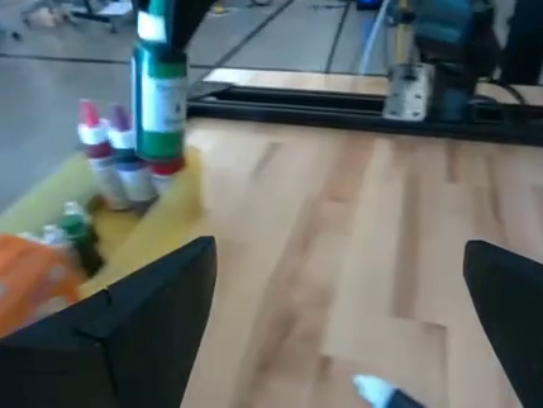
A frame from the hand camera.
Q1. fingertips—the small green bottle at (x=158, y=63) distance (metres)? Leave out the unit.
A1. 0.204

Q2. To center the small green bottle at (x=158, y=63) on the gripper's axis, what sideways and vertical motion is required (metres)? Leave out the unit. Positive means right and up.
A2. -0.103, 0.038

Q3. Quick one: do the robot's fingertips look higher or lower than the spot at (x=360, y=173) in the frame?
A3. lower

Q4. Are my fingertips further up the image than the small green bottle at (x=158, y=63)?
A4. no

